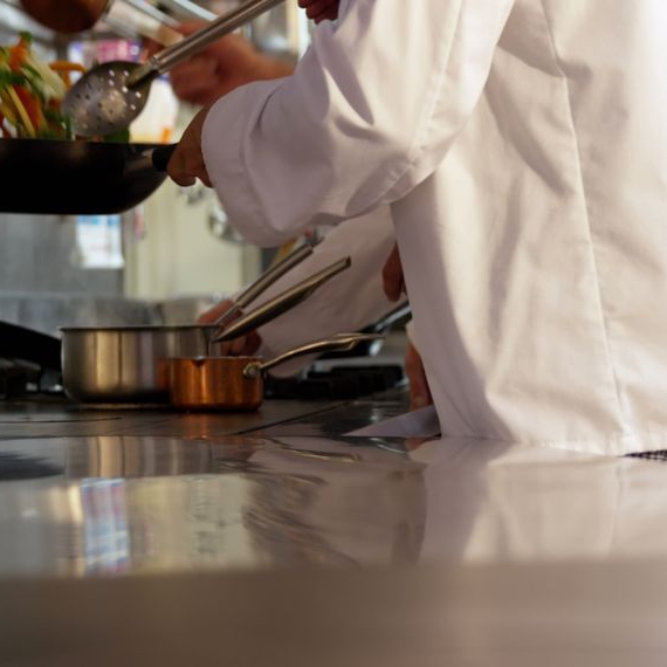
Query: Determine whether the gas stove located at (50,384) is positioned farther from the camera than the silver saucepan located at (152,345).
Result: Yes
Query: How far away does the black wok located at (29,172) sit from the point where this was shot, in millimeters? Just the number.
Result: 2076
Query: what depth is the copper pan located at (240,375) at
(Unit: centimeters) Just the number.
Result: 214.7
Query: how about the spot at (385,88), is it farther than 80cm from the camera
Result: Yes
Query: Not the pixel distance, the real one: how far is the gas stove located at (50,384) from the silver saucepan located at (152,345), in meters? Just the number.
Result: 0.379
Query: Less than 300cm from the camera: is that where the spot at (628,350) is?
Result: Yes
